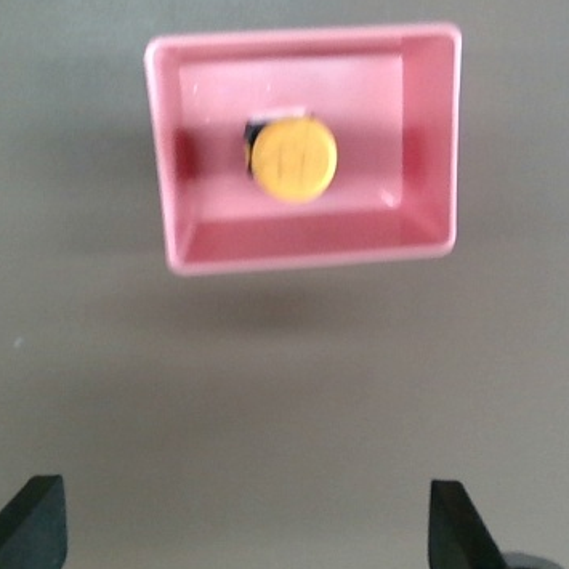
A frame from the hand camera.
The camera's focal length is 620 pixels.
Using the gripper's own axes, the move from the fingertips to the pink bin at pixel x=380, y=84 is six centimetres to the right, fourteen centimetres up and twenty centimetres forward.
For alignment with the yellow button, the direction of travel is right.
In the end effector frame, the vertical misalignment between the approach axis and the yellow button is ten centimetres up.
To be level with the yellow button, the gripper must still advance twelve centimetres.
